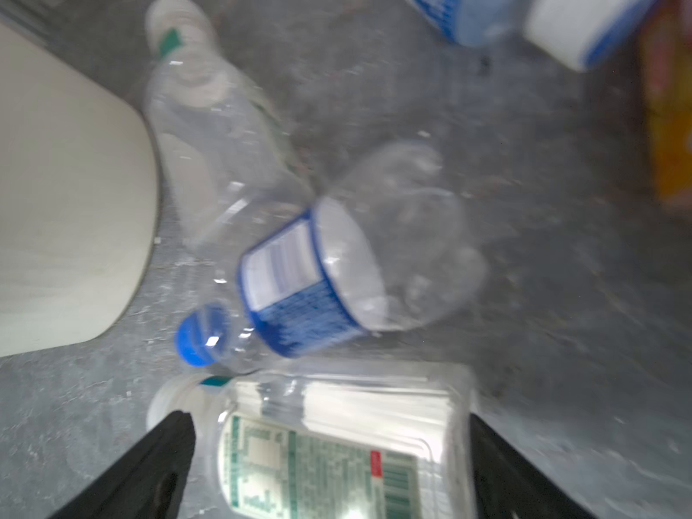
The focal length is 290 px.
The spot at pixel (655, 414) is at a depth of 11.3 cm.
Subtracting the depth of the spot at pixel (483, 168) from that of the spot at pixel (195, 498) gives 4.4 cm.
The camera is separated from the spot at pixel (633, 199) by 12.1 cm.
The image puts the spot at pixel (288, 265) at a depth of 10.9 cm.
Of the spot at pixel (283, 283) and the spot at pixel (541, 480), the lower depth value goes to the spot at pixel (541, 480).
